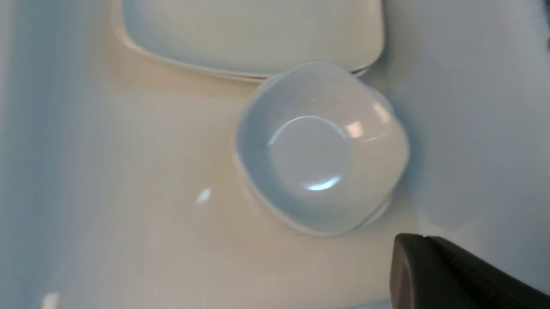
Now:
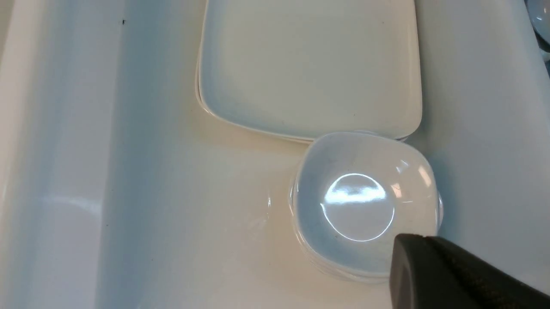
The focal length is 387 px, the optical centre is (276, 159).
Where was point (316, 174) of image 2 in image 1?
[261, 115]
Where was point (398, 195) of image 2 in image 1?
[355, 135]
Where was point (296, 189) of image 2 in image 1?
[239, 132]
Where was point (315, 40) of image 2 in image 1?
out of view
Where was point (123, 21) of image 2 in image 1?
out of view
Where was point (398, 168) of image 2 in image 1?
[354, 105]
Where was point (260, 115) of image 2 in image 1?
[192, 52]
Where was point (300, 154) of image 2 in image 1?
[242, 99]
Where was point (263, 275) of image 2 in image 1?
[205, 239]
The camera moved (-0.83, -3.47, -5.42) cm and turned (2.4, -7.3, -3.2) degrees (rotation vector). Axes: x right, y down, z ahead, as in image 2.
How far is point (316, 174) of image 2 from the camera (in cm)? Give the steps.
Same point in image 1: (261, 115)
Lens distortion: small
With the camera's turn undone = (261, 115) rotated by (-2.4, 7.3, 3.2) degrees = (312, 132)
Shift in y = 132 - 174 = -42 px
Pixels from centre = 132 - 159 = -27 px
Depth = (focal length * move down - pixels from centre * move ahead) / shift = (387 * (-3.47) - (-27) * (-5.42)) / (-42) = (-1342.89 - 146.34) / (-42) = -1489.23 / (-42) = 35.5 cm
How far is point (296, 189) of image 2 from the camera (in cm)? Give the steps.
Same point in image 1: (239, 132)
Lens distortion: small
With the camera's turn undone = (239, 132) rotated by (-2.4, 7.3, 3.2) degrees = (290, 148)
Shift in y = 148 - 189 = -41 px
Pixels from centre = 148 - 159 = -11 px
Depth = (focal length * move down - pixels from centre * move ahead) / shift = (387 * (-3.47) - (-11) * (-5.42)) / (-41) = (-1342.89 - 59.62) / (-41) = -1402.51 / (-41) = 34.2 cm
